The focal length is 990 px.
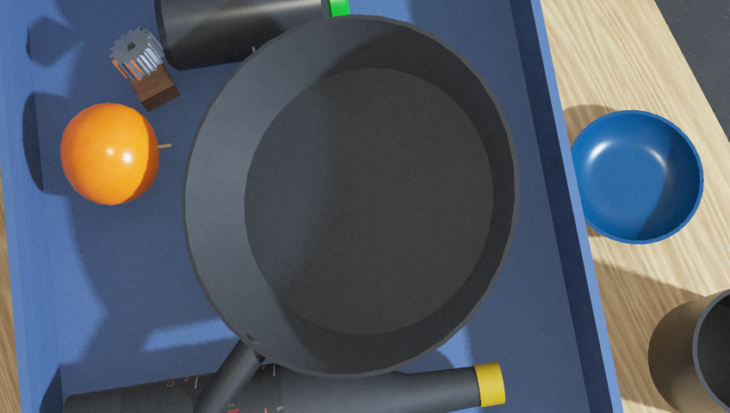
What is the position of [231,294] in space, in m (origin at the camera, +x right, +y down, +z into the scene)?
(-0.093, 0.061, 0.684)

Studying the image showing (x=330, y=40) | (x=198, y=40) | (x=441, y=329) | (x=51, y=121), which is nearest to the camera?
(x=441, y=329)

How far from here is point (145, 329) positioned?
0.745 meters

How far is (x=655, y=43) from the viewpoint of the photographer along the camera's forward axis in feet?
2.595

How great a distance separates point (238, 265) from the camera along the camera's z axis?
0.701 metres

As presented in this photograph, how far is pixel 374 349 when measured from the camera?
25.63 inches

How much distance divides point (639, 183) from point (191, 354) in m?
0.367

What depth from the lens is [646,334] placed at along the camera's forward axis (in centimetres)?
74.5

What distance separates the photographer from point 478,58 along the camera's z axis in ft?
2.579

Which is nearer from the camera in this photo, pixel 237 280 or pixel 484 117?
pixel 484 117

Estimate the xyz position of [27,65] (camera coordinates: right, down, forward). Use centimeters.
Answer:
(-26.5, -11.1, 77.4)

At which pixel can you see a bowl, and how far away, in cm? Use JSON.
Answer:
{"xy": [637, 176], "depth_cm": 76.5}

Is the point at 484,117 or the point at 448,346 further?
the point at 448,346

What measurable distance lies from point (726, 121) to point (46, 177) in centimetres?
106.5

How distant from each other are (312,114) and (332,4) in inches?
3.46

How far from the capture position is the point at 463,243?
65.4cm

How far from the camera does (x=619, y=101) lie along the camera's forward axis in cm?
78.2

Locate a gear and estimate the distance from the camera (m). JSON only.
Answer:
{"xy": [137, 53], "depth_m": 0.711}

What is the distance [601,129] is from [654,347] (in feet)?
0.557
